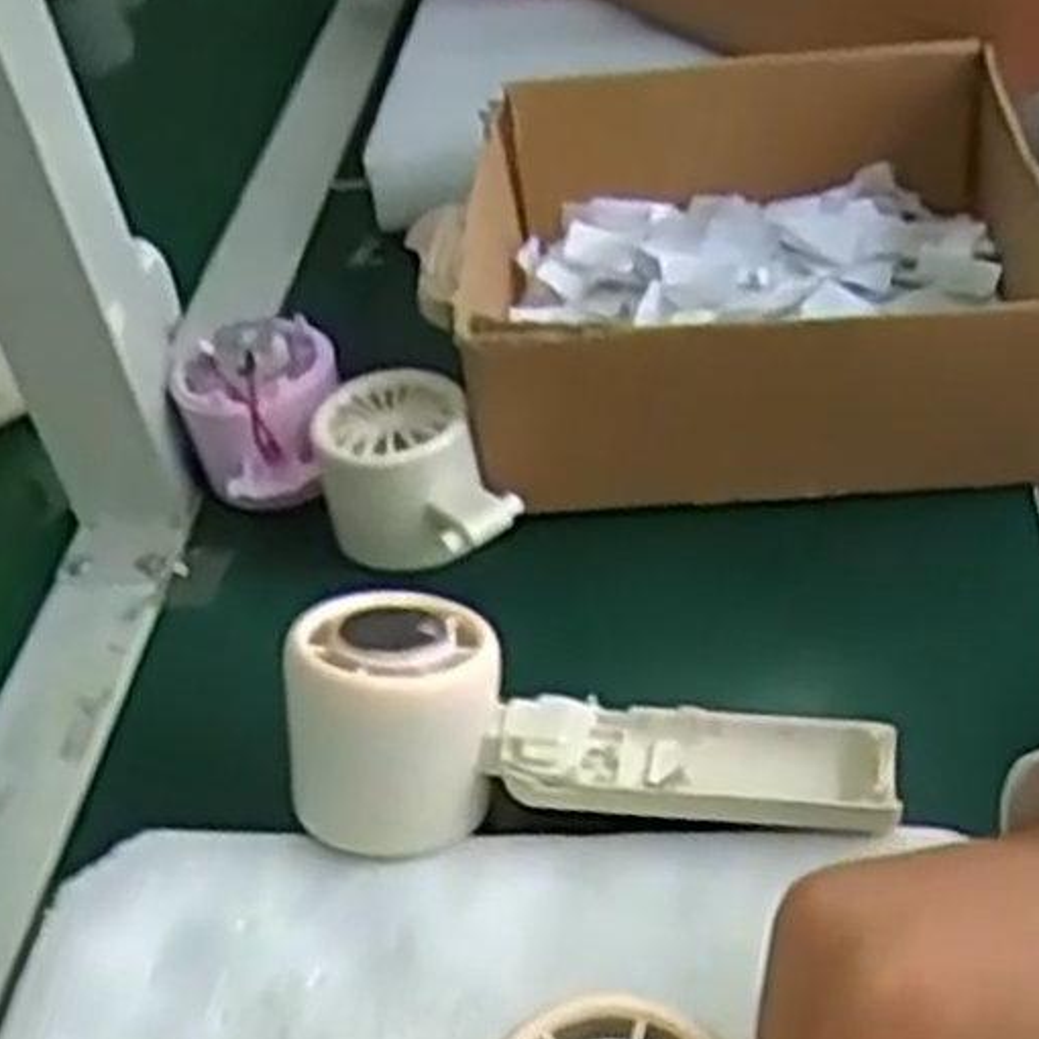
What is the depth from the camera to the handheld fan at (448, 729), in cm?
43.4
